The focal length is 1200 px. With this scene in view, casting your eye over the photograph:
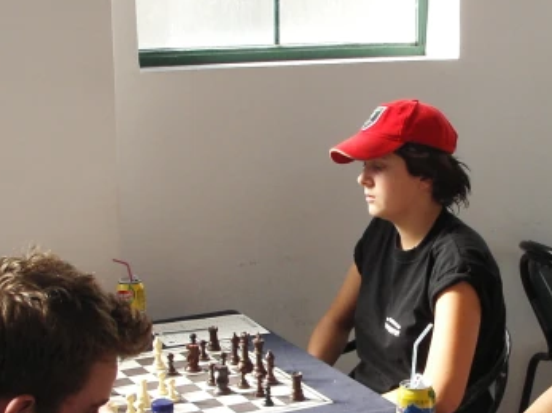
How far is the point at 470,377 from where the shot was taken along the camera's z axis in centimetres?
288

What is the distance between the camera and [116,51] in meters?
3.50

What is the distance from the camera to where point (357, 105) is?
386 cm

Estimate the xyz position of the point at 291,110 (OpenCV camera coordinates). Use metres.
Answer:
(0.05, -0.30, 3.78)

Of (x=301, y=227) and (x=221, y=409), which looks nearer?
(x=221, y=409)

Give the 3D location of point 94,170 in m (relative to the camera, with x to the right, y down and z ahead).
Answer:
(-0.49, -0.10, 3.35)

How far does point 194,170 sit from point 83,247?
46 centimetres

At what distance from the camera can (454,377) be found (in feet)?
8.80

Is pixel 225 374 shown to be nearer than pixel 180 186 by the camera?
Yes

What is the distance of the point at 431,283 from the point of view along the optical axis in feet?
9.48

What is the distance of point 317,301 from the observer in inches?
155

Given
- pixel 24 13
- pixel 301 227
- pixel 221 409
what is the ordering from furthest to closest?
pixel 301 227 > pixel 24 13 > pixel 221 409

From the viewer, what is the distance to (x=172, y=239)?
3.66 metres

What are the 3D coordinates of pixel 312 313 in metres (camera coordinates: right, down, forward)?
(0.12, 0.35, 3.93)

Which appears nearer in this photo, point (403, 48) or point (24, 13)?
point (24, 13)

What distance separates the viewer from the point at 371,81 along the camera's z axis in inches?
153

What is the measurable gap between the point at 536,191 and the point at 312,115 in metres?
0.93

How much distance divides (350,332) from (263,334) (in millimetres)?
496

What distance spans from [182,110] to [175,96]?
0.05m

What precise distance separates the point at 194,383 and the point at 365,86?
1.37 meters

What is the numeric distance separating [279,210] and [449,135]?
0.89 metres

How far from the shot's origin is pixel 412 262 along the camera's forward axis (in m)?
3.02

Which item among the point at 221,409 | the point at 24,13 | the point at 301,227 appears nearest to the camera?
the point at 221,409
